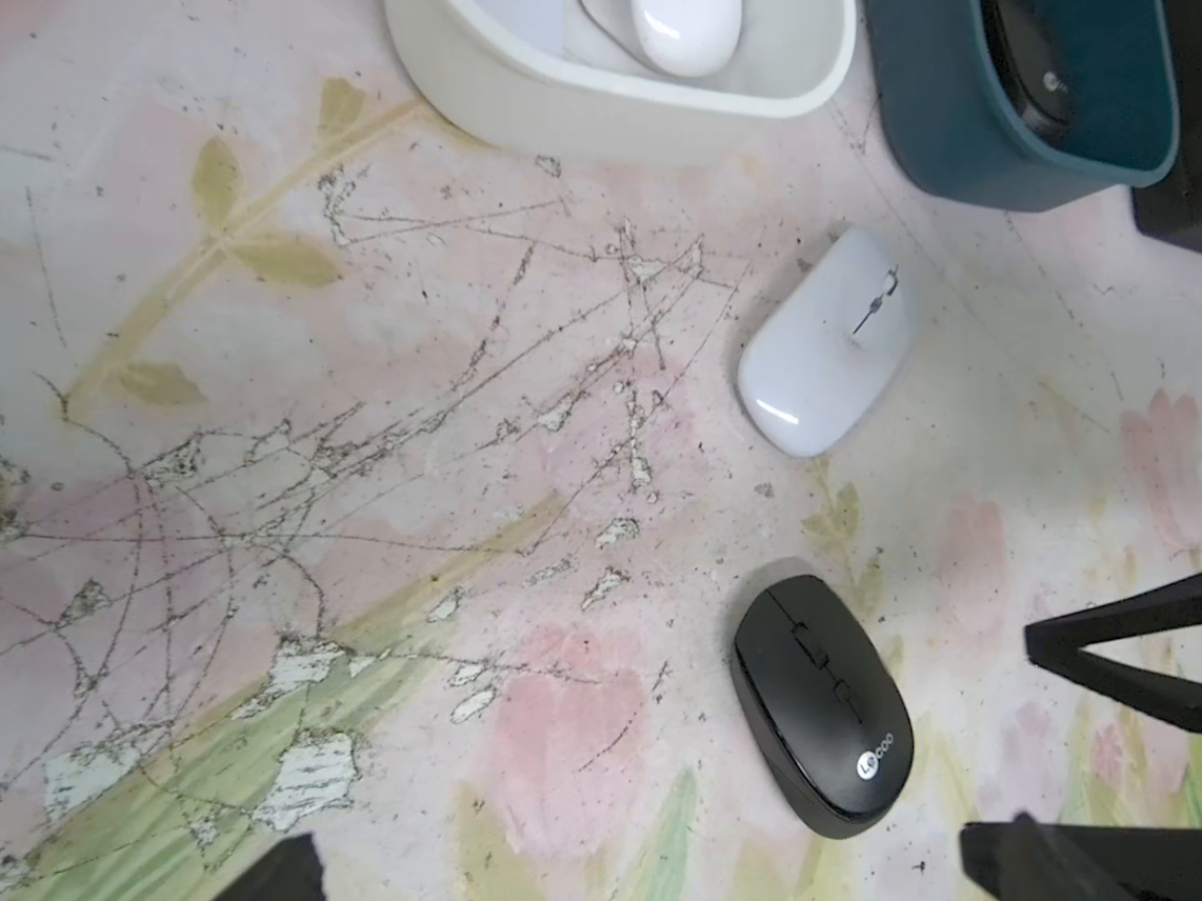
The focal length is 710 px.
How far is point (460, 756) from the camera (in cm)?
22.4
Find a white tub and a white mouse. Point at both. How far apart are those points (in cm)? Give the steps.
White tub: pixel (544, 104), depth ≈ 21.2 cm
White mouse: pixel (824, 354), depth ≈ 28.7 cm
Offset across the image ≈ 11.6 cm
Depth offset = 28.7 − 21.2 = 7.5 cm
Total distance = √(offset across the image² + depth offset²) = √(11.6² + 7.5²) = 13.8 cm
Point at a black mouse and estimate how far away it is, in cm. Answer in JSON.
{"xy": [824, 709], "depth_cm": 26.6}
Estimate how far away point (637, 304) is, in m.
0.275
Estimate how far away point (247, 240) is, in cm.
21.2
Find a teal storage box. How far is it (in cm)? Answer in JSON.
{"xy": [972, 157], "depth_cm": 32.5}
